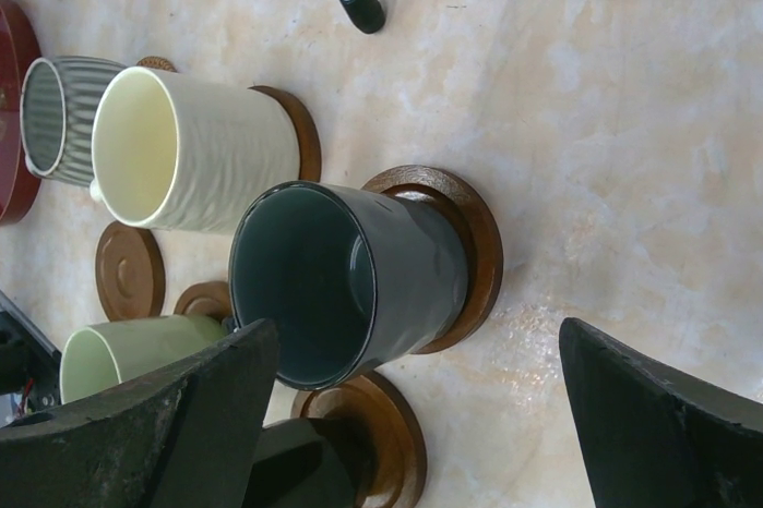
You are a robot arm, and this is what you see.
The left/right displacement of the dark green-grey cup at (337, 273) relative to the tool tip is 49 millimetres left.
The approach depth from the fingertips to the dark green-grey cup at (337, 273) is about 93 millimetres.
